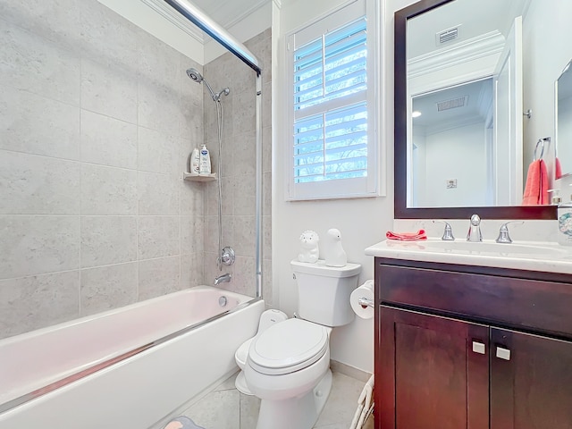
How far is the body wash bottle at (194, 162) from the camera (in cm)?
199.3
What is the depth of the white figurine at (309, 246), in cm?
150.9
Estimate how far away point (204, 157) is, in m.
2.008
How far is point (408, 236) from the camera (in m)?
1.202
